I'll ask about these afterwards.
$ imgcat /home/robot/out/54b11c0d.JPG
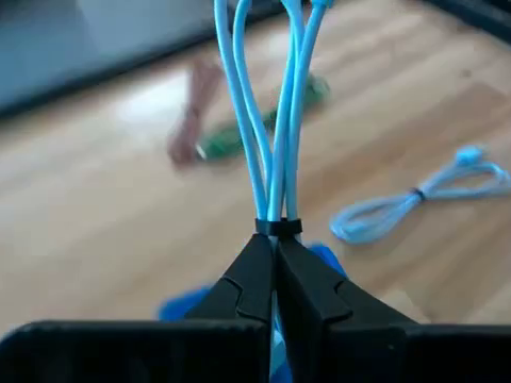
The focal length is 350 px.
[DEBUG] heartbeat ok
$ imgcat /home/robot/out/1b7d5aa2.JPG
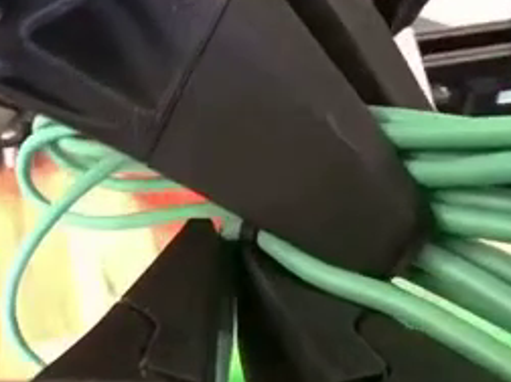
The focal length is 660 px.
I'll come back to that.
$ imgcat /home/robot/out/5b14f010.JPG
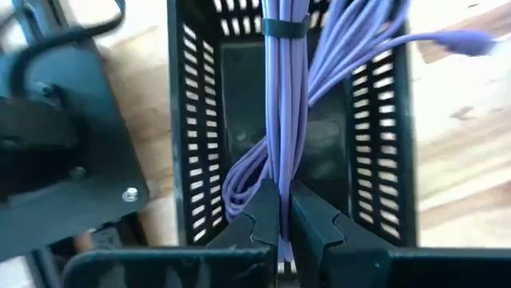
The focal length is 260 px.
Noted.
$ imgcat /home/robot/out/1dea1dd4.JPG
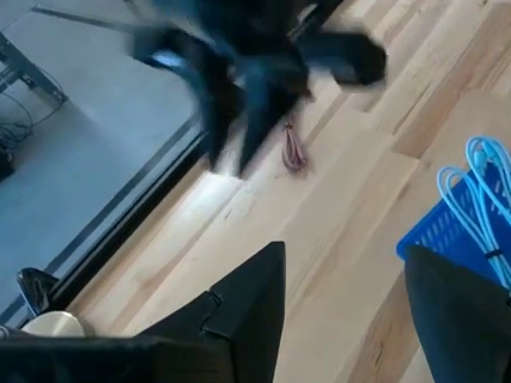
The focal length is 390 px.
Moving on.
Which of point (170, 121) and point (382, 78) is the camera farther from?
That's point (170, 121).
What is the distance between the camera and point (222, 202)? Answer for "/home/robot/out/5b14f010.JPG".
It's 17.7 centimeters away.
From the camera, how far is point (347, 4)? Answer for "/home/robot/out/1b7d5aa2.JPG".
The depth is 11.0 centimeters.
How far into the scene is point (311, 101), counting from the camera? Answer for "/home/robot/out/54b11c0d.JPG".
Its depth is about 39.9 centimeters.
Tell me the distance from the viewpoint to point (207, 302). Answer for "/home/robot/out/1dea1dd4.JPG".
Depth: 7.1 centimeters.
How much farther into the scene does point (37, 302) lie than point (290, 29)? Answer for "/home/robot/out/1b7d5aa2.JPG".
30.6 centimeters more distance.
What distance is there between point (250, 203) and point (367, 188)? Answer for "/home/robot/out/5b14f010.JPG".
approx 10.5 centimeters
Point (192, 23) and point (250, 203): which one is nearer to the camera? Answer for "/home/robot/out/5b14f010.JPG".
Point (250, 203) is closer.
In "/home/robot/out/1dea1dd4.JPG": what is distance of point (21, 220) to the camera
Maybe 240.8 centimeters.
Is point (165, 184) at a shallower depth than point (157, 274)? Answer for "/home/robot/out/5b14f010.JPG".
no
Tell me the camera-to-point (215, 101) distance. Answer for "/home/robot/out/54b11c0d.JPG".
Around 40.4 centimeters.
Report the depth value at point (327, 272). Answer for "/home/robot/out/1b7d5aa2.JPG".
It's roughly 8.7 centimeters from the lens.
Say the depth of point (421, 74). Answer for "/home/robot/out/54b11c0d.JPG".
Its depth is about 42.9 centimeters.
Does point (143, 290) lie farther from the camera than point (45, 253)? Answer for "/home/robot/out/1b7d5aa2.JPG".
no
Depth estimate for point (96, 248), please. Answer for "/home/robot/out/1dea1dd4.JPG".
Roughly 51.3 centimeters.
